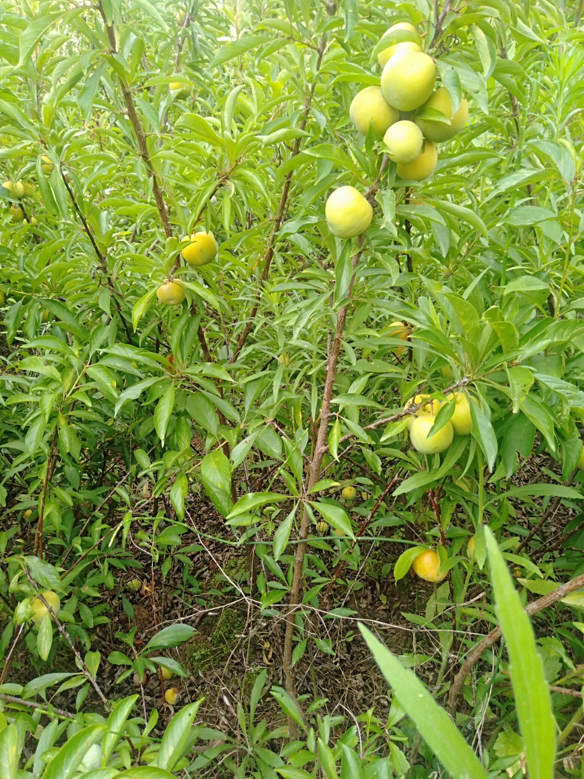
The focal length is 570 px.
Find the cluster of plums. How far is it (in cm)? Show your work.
Position in the image: (398, 123)
Edge pixels: (354, 237), (421, 42)
Span in pixels = √((421 - 354)² + (237 - 42)²) = 206 px
Real span ≈ 16.8 cm
Depth = focal length × real span / span in pixels = 570 × 16.8 / 206 = 46.5 cm
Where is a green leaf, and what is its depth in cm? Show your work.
Position in the image: (177, 737)
Edge pixels: (163, 767), (198, 700)
Span in pixels = √((198 - 163)² + (767 - 700)²) = 76 px
Real span ≈ 6.0 cm
Depth = focal length × real span / span in pixels = 570 × 6.0 / 76 = 45.0 cm
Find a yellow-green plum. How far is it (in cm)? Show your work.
Position in the image: (408, 79)
Edge pixels: (394, 108), (422, 51)
Span in pixels = √((422 - 394)² + (108 - 51)²) = 64 px
Real span ≈ 4.8 cm
Depth = focal length × real span / span in pixels = 570 × 4.8 / 64 = 42.8 cm
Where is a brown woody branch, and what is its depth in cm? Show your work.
Position in the image: (311, 483)
Edge pixels: (290, 695), (361, 237)
Span in pixels = √((361 - 290)² + (695 - 237)²) = 463 px
Real span ≈ 49.5 cm
Depth = focal length × real span / span in pixels = 570 × 49.5 / 463 = 60.9 cm
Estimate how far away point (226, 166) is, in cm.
59.1
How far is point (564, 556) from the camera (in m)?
0.727
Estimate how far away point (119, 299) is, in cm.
72.3
